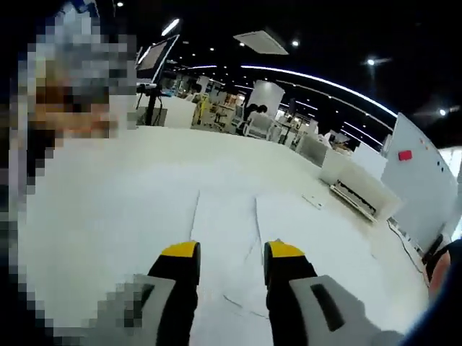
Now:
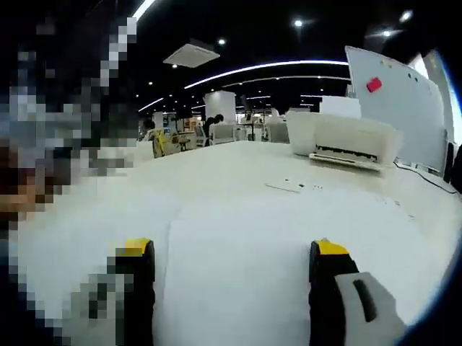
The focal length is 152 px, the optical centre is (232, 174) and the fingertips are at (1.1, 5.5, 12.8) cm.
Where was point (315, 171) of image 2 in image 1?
[329, 200]
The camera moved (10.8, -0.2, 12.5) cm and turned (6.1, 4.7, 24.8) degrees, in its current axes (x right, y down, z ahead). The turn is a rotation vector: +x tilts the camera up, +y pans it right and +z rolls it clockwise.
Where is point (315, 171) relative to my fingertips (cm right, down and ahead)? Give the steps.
In image 1: (329, 200)
Lens distortion: too large to triangulate
Depth by eye ≈ 30.6 cm
Right of the camera ≈ 18.7 cm
Down from the camera ≈ -0.7 cm
From the fingertips = (right, down, depth) − fingertips = (18.7, -0.7, 30.6) − (1.1, 5.5, 12.8) = (17.6, -6.2, 17.8) cm
Is that point where the fingertips would close? no
